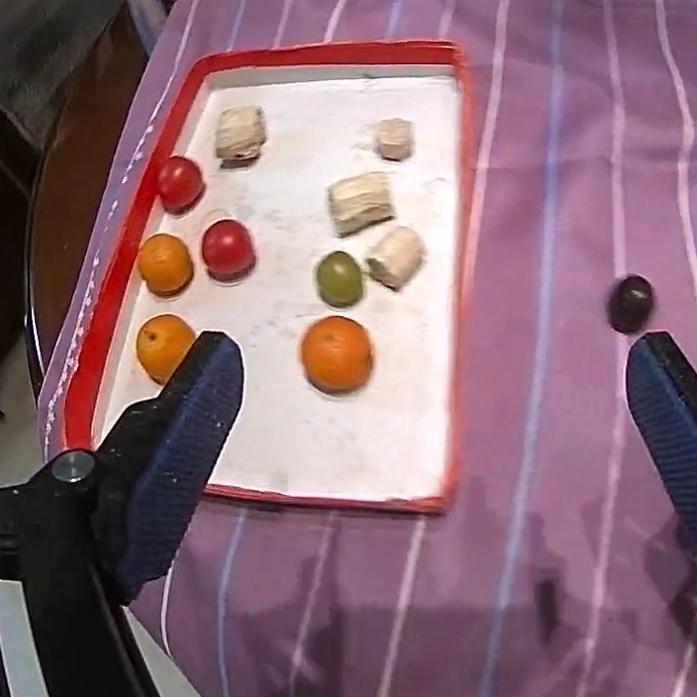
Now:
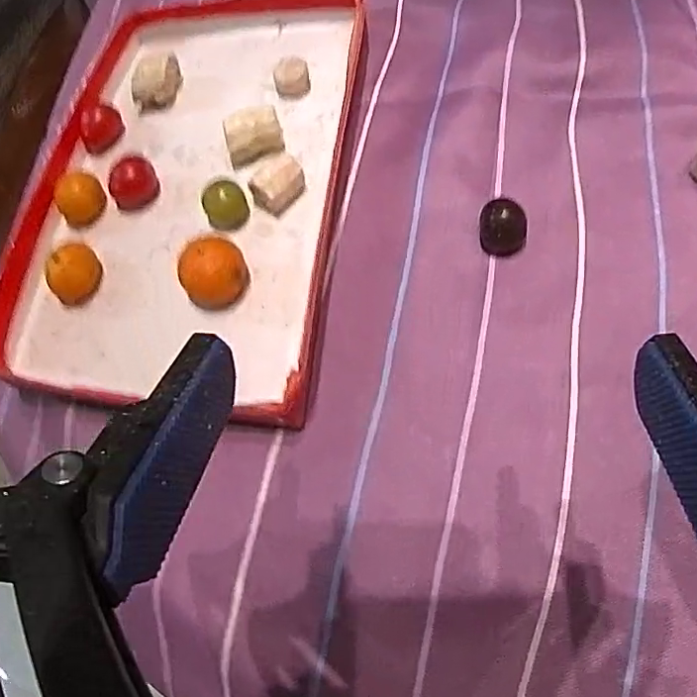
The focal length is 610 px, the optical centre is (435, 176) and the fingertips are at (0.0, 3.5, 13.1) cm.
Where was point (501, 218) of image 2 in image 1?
[636, 298]
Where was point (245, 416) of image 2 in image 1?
[392, 506]
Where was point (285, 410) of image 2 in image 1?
[438, 503]
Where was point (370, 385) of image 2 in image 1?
[510, 471]
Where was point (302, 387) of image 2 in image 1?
[452, 481]
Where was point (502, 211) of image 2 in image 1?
[635, 290]
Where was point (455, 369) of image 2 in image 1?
[597, 454]
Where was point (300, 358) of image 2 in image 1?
[446, 451]
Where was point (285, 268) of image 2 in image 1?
[411, 350]
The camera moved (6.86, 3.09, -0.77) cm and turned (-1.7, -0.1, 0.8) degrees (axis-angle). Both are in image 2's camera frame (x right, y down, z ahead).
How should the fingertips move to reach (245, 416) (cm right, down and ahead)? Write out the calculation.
In image 1: (392, 506)
Lens distortion: too large to triangulate
Depth by eye: about 24.5 cm
Right of the camera: about -8.4 cm
Down from the camera: about 10.6 cm
Offset = (right, down, depth) - fingertips = (-8.4, 10.6, 24.5) - (0.0, 3.5, 13.1) = (-8.4, 7.1, 11.4) cm
Is that point where the fingertips would close? no
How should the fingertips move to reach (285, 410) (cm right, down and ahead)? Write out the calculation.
In image 1: (438, 503)
Lens distortion: too large to triangulate
Depth by eye: about 24.2 cm
Right of the camera: about -6.4 cm
Down from the camera: about 10.0 cm
Offset = (right, down, depth) - fingertips = (-6.4, 10.0, 24.2) - (0.0, 3.5, 13.1) = (-6.4, 6.5, 11.1) cm
Is that point where the fingertips would close? no
